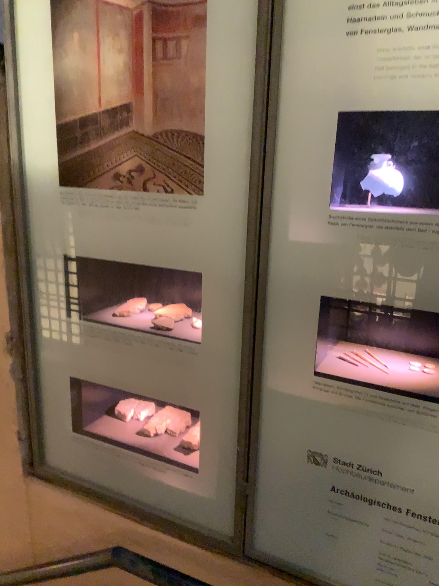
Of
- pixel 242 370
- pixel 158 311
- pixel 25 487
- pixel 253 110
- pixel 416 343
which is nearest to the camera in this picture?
pixel 253 110

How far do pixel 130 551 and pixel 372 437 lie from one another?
2.26 ft

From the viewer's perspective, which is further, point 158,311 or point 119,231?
point 158,311

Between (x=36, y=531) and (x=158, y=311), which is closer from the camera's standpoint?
(x=158, y=311)

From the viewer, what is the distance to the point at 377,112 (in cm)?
75

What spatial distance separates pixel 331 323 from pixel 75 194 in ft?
2.02

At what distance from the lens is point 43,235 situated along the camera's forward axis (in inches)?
45.0

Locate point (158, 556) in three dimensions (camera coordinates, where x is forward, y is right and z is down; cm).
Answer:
(115, -14, 64)

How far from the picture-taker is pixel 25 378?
124 cm

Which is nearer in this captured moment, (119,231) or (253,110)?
(253,110)

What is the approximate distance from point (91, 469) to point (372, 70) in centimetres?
108

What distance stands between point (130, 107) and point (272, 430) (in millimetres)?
694

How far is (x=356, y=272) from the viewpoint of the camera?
820mm

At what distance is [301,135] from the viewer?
0.81 meters

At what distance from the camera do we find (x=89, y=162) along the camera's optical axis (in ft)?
3.39

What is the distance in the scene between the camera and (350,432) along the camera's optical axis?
883 millimetres

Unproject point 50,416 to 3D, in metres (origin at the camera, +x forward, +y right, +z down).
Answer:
(1.26, -0.44, 0.34)

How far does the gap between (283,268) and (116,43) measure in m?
0.54

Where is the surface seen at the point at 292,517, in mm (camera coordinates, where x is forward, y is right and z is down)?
(974, 148, 461)

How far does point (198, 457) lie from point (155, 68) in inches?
31.6

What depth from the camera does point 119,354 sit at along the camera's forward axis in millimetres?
1110

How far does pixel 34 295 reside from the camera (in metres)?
1.19

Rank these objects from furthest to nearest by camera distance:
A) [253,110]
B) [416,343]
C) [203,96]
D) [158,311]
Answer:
1. [158,311]
2. [416,343]
3. [203,96]
4. [253,110]
